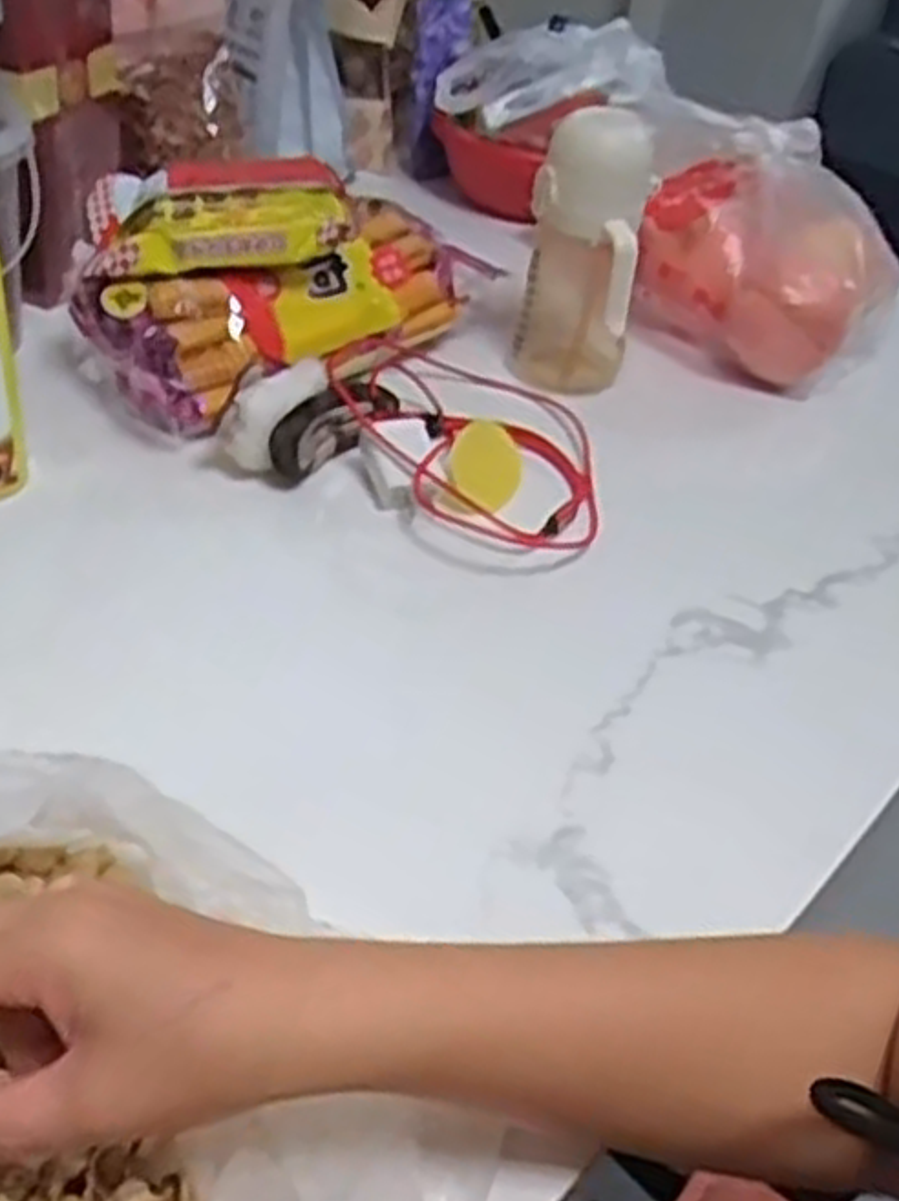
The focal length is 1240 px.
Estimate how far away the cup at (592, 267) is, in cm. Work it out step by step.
Endpoints: (606, 105), (557, 393)
Physical span ~ 18.7 cm
Span in the image = sqrt((606 - 557)**2 + (393 - 105)**2) = 292 px
Depth = focal length * physical span / span in the image = 1240 * 18.7 / 292 = 79.4 cm
